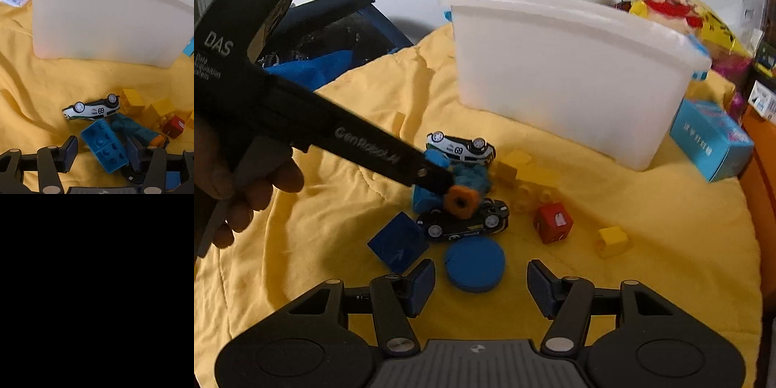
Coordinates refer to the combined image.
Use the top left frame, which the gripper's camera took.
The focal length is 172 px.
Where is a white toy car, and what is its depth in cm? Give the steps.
Position in the image: (92, 109)
Edges: (64, 116), (119, 102)
Size in pixels = sqrt((119 - 64)**2 + (116 - 102)**2) = 57 px
Real size ~ 6.1 cm
Depth = focal length * real size / size in pixels = 172 * 6.1 / 57 = 18.4 cm
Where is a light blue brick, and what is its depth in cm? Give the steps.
Position in the image: (105, 148)
Edges: (91, 124), (120, 167)
Size in pixels = sqrt((120 - 91)**2 + (167 - 124)**2) = 52 px
Real size ~ 4.7 cm
Depth = focal length * real size / size in pixels = 172 * 4.7 / 52 = 15.5 cm
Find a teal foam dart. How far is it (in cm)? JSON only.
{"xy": [136, 129], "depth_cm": 16.7}
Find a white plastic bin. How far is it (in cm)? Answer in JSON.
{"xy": [112, 13], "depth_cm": 18.4}
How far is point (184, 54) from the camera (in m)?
0.351
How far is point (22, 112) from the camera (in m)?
0.165
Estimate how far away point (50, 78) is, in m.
0.206
